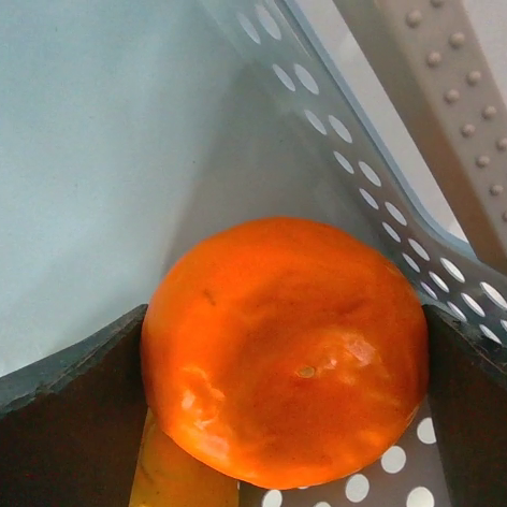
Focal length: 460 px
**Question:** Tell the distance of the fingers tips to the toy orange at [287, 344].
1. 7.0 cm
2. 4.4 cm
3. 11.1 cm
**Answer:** 2

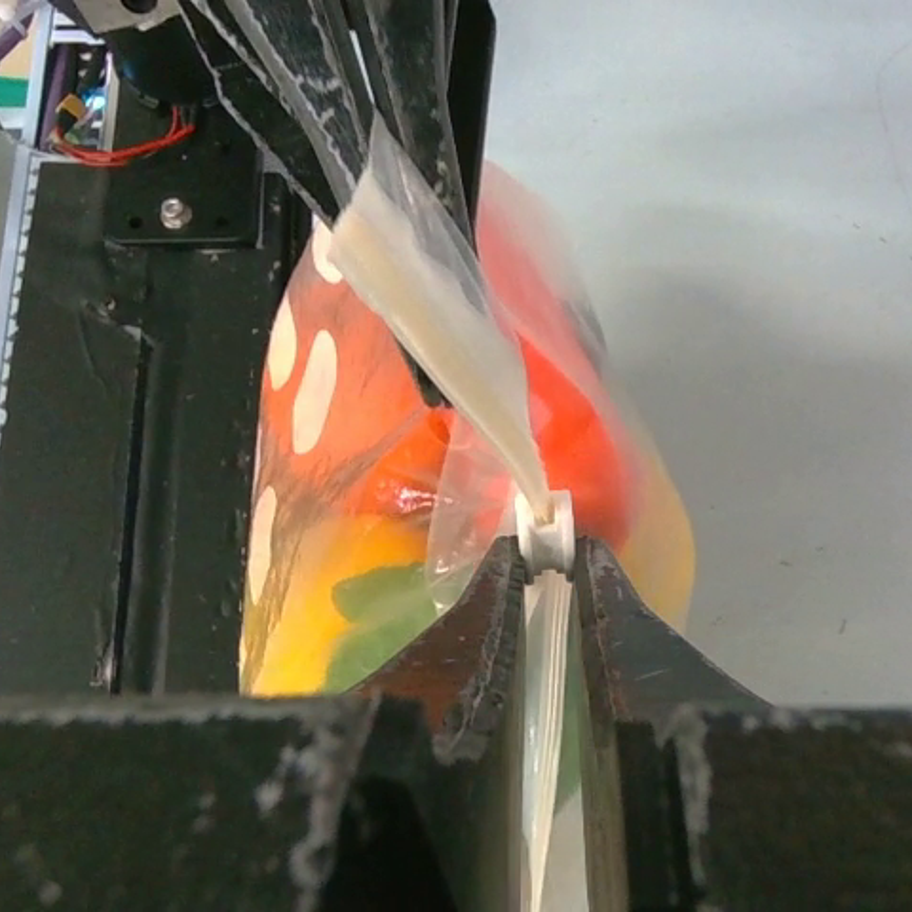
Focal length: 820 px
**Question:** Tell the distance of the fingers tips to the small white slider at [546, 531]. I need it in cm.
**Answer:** 0.7 cm

